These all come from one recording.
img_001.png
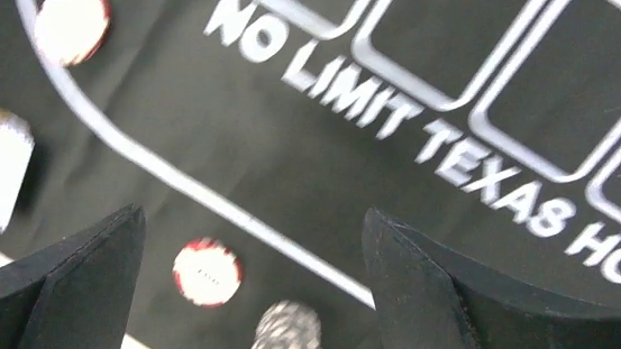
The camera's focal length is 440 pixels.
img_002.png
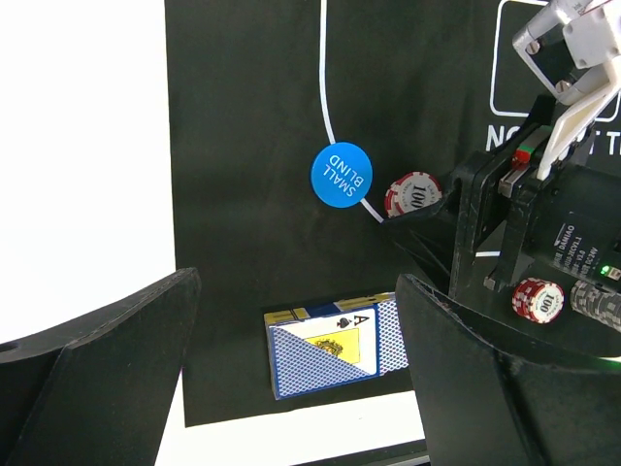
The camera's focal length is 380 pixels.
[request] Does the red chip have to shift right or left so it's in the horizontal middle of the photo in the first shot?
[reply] Right.
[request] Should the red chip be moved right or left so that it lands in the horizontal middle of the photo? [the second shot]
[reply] Left.
